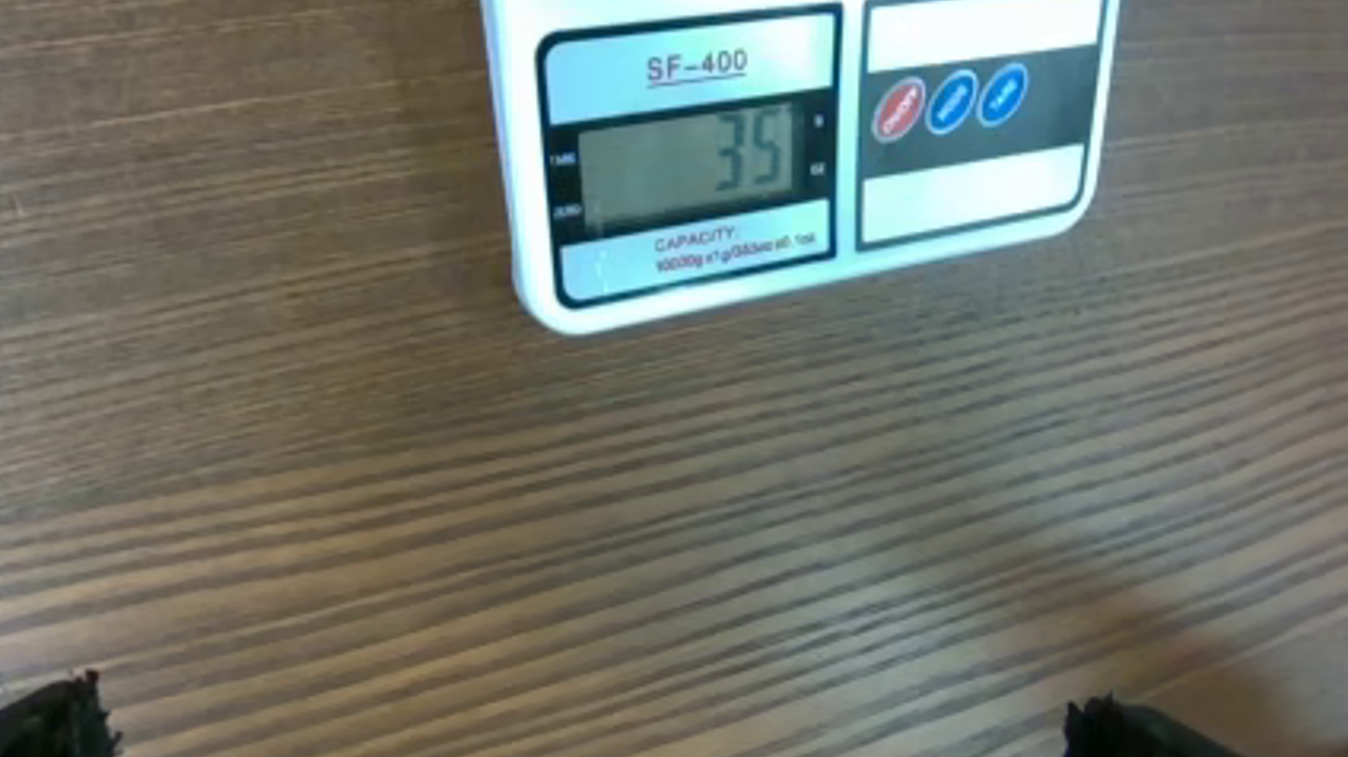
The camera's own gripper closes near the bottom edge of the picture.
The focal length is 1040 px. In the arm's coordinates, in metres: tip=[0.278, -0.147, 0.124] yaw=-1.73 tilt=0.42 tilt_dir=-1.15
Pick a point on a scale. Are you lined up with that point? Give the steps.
Scale: pixel (799, 39)
Going straight down, the gripper lands at: (383, 397)
Offset right in the image ≈ 0.084 m
Offset up in the image ≈ 0.075 m
Image right, in the arm's axes = (cos(yaw), sin(yaw)) = (cos(-1.73), sin(-1.73)) = (-0.159, -0.987)
Image up, in the arm's axes = (-sin(yaw), cos(yaw)) = (0.987, -0.159)
Move = offset right × image right + offset up × image up = 0.084 × (-0.159, -0.987) + 0.075 × (0.987, -0.159) = (0.061, -0.095) m
Target = tip + move = (0.278, -0.147) + (0.061, -0.095) = (0.339, -0.242) m
Distance to move = √(0.061² + (-0.095)²) = 0.113 m
Lined up (within 0.02 m)? 0.113 ≥ 0.02, so no
